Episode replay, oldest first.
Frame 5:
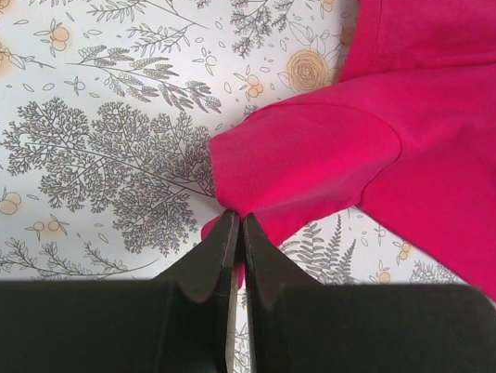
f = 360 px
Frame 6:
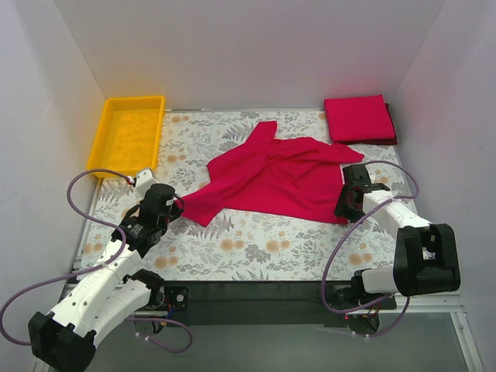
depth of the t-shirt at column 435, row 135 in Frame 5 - 30.6cm
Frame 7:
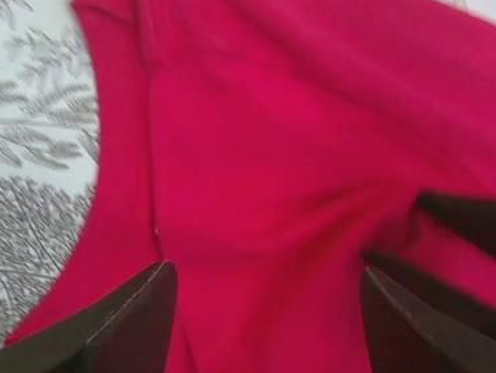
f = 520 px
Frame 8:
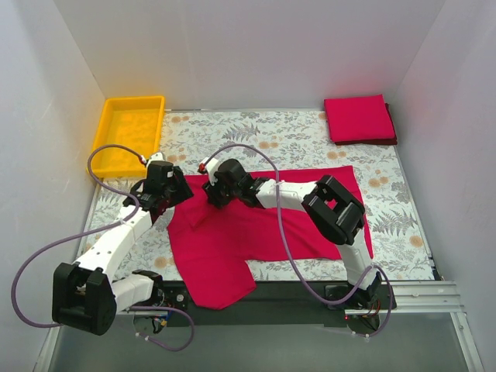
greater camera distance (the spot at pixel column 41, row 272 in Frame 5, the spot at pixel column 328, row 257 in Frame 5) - the spot at pixel column 328, row 257 in Frame 5
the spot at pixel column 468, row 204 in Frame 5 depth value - 36.2cm
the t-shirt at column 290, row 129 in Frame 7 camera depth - 24.4cm
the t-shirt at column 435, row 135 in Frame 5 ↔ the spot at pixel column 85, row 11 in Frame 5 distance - 28.9cm
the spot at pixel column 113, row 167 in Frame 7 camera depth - 22.9cm
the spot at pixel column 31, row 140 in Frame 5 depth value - 23.6cm
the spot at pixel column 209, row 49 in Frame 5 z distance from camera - 27.7cm
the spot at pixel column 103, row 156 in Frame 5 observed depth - 25.2cm
